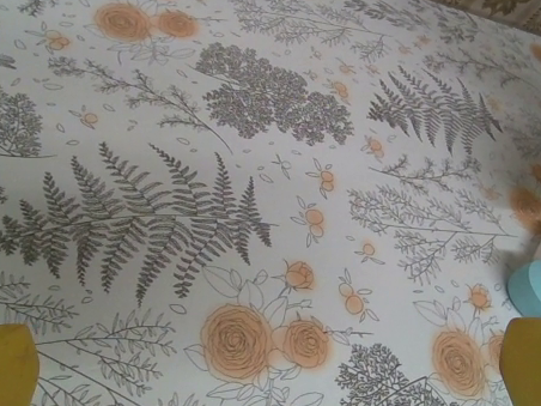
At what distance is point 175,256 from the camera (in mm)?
265

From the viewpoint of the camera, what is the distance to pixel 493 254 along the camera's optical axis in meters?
0.363

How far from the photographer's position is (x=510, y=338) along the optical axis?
0.098m

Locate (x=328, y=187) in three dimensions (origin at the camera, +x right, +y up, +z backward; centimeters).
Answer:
(4.1, 1.1, -33.1)

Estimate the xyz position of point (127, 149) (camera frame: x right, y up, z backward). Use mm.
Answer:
(-89, 33, -285)

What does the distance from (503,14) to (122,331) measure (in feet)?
2.016

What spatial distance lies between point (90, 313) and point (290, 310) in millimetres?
110

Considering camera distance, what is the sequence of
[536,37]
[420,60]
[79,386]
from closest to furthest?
[79,386] < [420,60] < [536,37]

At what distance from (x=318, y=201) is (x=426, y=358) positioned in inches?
4.67

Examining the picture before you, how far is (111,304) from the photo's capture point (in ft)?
0.786

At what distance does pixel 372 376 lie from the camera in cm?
27.6

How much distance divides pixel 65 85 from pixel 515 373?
0.936 ft

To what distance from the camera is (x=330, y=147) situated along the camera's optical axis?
0.352 m

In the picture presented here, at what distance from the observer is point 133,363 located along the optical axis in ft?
0.758

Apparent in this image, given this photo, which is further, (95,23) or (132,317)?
(95,23)

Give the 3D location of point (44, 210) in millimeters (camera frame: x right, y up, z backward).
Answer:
(-122, -4, -248)

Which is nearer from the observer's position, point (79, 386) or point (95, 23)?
point (79, 386)

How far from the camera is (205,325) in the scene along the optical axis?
25.3cm

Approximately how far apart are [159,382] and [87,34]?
0.234 m

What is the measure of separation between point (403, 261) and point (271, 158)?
11.6cm

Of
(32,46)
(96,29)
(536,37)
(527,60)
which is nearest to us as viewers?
(32,46)

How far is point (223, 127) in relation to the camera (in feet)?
1.054

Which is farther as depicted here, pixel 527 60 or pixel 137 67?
pixel 527 60
